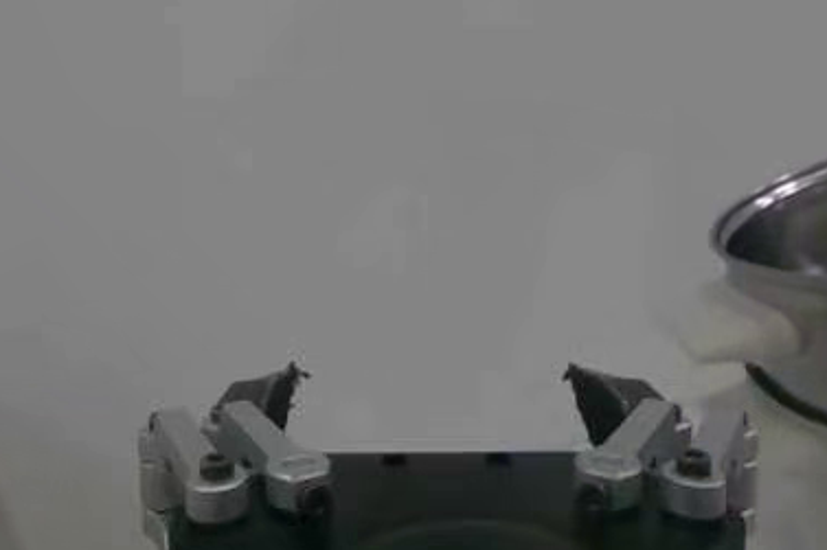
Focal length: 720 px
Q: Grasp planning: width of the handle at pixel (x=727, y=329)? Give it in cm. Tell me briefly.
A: roughly 4.6 cm
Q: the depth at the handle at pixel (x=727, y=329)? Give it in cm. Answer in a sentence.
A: It's roughly 33.2 cm from the lens.
